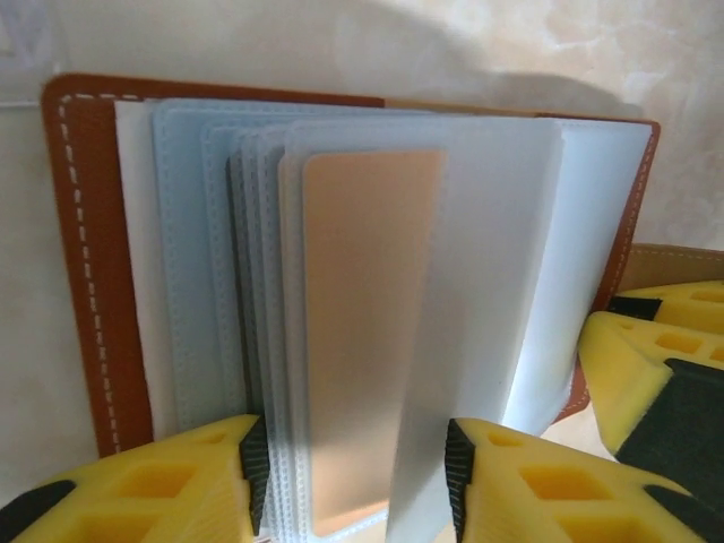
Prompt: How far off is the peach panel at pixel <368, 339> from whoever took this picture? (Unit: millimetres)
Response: 87

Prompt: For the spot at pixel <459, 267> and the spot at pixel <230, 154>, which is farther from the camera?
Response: spot at pixel <459, 267>

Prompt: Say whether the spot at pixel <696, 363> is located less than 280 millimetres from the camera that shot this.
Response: Yes

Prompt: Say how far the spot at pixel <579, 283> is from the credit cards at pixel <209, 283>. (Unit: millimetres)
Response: 105

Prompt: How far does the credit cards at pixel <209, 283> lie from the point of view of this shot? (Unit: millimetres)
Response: 78

